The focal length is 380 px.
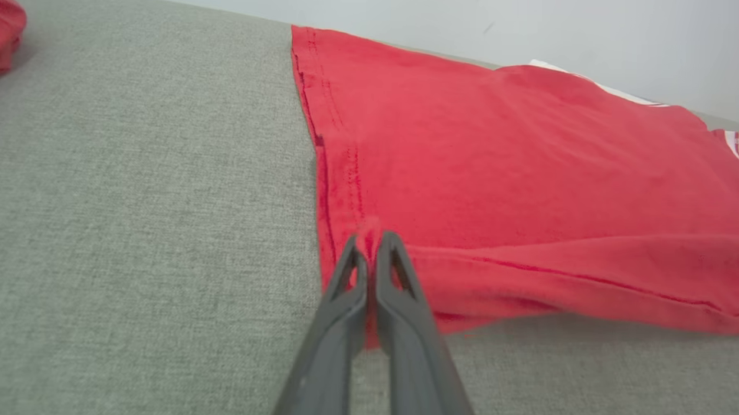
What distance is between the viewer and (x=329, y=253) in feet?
0.54

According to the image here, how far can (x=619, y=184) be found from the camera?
264 millimetres

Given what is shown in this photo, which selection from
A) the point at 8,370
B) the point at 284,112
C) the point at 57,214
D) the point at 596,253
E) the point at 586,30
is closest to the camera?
the point at 8,370

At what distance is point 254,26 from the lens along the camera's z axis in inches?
13.26

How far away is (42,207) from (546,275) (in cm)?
22.2

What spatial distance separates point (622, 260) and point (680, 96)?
65.9cm

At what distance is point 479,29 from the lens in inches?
22.49

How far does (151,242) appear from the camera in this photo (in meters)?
0.15

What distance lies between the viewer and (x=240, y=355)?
5.23 inches

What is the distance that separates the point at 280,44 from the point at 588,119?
0.27 metres

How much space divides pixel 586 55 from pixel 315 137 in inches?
22.61

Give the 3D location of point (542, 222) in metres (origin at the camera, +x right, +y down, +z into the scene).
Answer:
(0.099, 0.009, 0.217)

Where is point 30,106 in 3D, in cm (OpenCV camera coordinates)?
(-17.7, -5.4, 19.4)

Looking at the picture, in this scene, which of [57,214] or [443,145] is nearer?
[57,214]

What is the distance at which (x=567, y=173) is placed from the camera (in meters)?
0.26

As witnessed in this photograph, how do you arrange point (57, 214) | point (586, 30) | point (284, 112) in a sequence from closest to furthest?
point (57, 214) → point (284, 112) → point (586, 30)

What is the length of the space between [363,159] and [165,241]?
110mm

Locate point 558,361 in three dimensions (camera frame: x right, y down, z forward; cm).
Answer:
(8.3, 6.8, 16.1)

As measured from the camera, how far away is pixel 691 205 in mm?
270

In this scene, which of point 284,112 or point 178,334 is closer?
point 178,334

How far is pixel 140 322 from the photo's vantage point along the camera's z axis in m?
0.13

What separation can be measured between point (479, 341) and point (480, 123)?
168mm

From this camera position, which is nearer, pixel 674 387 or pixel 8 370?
pixel 8 370
